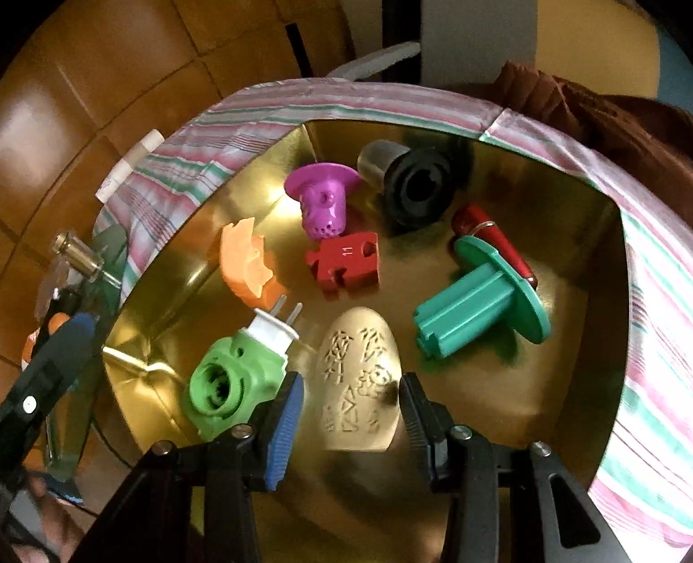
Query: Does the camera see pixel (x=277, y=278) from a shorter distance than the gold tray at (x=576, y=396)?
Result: No.
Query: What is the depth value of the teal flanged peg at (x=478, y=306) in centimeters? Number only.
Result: 11.9
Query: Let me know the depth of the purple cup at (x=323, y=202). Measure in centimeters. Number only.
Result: 17.7
